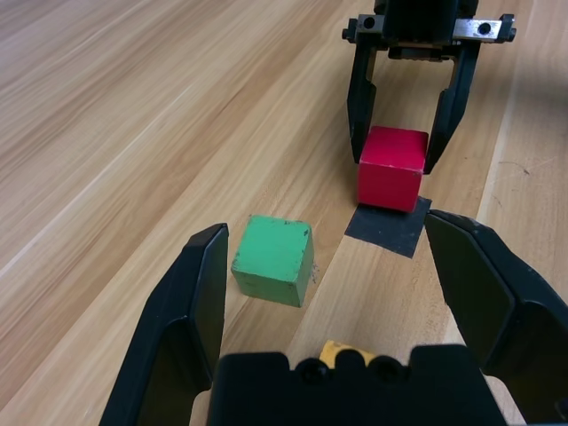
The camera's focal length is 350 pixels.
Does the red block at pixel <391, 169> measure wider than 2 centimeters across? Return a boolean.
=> True
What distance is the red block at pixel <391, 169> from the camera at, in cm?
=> 22.7
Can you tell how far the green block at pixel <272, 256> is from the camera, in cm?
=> 20.6
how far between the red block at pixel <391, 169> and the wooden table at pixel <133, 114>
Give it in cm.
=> 27.3
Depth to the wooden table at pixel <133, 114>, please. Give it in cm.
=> 36.2
